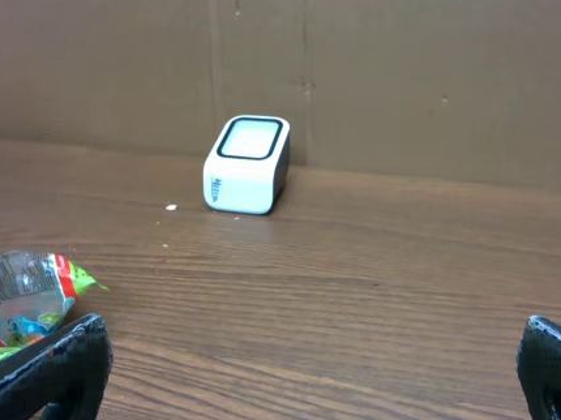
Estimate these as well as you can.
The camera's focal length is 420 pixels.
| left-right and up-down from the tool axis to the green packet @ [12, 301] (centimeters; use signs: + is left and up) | [22.1, -13.6] |
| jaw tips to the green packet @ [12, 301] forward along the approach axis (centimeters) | 17.0 |
